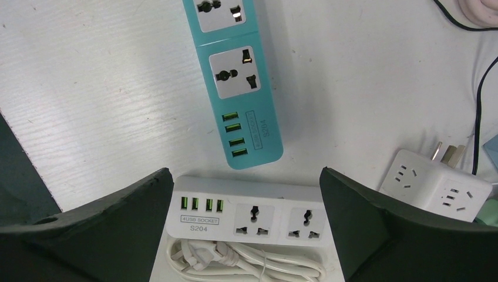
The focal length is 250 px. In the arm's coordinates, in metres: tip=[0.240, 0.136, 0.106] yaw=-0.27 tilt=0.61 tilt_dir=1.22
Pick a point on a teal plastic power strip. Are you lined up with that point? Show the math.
Teal plastic power strip: at (222, 19)
Where the gripper would land, going straight down: (243, 143)
Offset right in the image ≈ -0.014 m
Offset up in the image ≈ 0.094 m
Image right, in the arm's axes = (cos(yaw), sin(yaw)) = (cos(-0.27), sin(-0.27)) = (0.964, -0.267)
Image up, in the arm's axes = (-sin(yaw), cos(yaw)) = (0.267, 0.964)
Move = offset right * image right + offset up * image up = -0.014 * (0.964, -0.267) + 0.094 * (0.267, 0.964) = (0.012, 0.094) m
Target = tip + move = (0.240, 0.136) + (0.012, 0.094) = (0.252, 0.230) m
Length of the move = sqrt(0.012^2 + 0.094^2) = 0.095 m
Lined up (within 0.02 m)? 0.095 >= 0.02, so no
